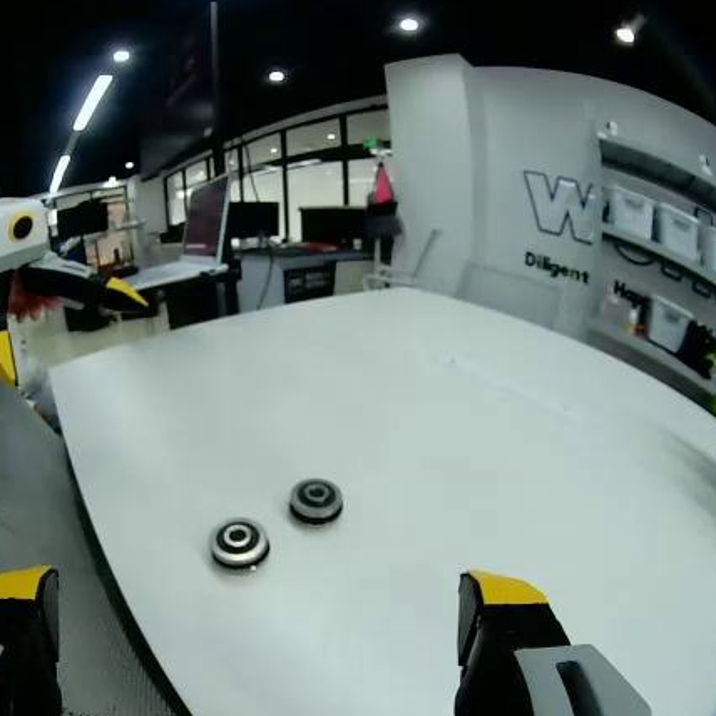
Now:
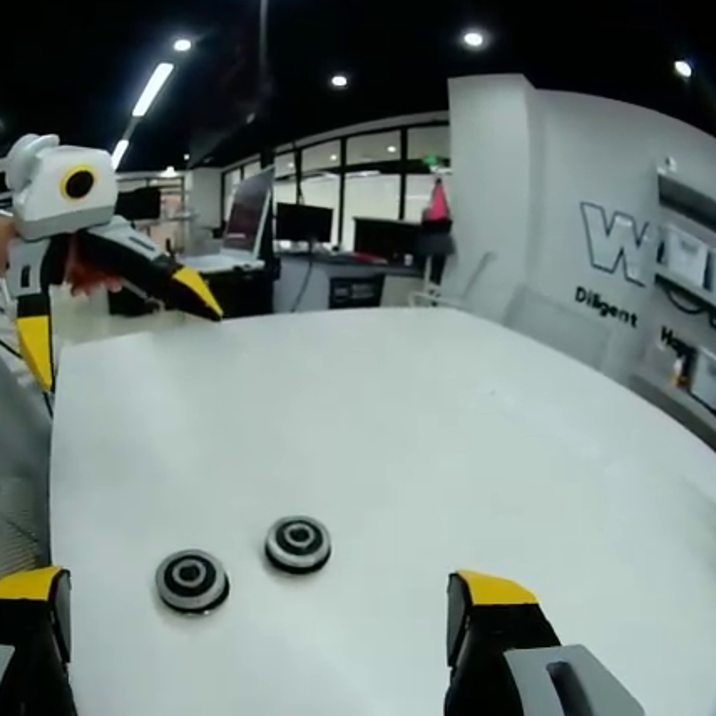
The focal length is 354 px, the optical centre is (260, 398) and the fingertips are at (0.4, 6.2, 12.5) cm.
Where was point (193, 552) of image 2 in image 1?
[236, 519]
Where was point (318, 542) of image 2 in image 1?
[332, 497]
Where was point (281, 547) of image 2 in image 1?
[304, 504]
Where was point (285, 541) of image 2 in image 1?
[306, 498]
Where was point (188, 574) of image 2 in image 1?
[236, 536]
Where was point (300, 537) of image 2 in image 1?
[317, 494]
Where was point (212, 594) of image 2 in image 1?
[257, 551]
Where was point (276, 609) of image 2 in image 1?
[310, 555]
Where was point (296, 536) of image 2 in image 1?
[315, 493]
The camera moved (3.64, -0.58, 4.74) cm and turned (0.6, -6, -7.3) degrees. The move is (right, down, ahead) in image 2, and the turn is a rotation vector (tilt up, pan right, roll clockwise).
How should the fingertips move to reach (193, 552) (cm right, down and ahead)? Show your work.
Match in image 1: (236, 519)
Lens distortion: small
Without the rotation = (236, 519) rotated by (-0.6, 6, 7.3) degrees = (258, 521)
Disparity in x = 258 - 193 = 65 px
Pixels from centre = 258 - 260 = -2 px
Depth = (focal length · move right - pixels from centre · move ahead) / disparity = (354 · 3.64 - (-2) · 4.74) / 65 = (1288.56 - (-9.48)) / 65 = 1298.04 / 65 = 20.0 cm
Right of the camera ≈ -4.1 cm
Down from the camera ≈ 9.5 cm
Offset = (right, down, depth) - fingertips = (-4.1, 9.5, 20.0) - (0.4, 6.2, 12.5) = (-4.5, 3.3, 7.5) cm
Would the fingertips close on that exact spot? no
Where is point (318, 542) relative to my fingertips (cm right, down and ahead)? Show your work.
Match in image 1: (332, 497)
Lens distortion: small
Without the rotation = (332, 497) rotated by (-0.6, 6, 7.3) degrees = (358, 515)
Disparity in x = 358 - 318 = 40 px
Pixels from centre = 358 - 260 = 98 px
Depth = (focal length · move right - pixels from centre · move ahead) / disparity = (354 · 3.64 - 98 · 4.74) / 40 = (1288.56 - 464.52) / 40 = 824.04 / 40 = 20.6 cm
Right of the camera ≈ 3.6 cm
Down from the camera ≈ 9.0 cm
Offset = (right, down, depth) - fingertips = (3.6, 9.0, 20.6) - (0.4, 6.2, 12.5) = (3.2, 2.8, 8.1) cm
Would the fingertips close on that exact spot? no
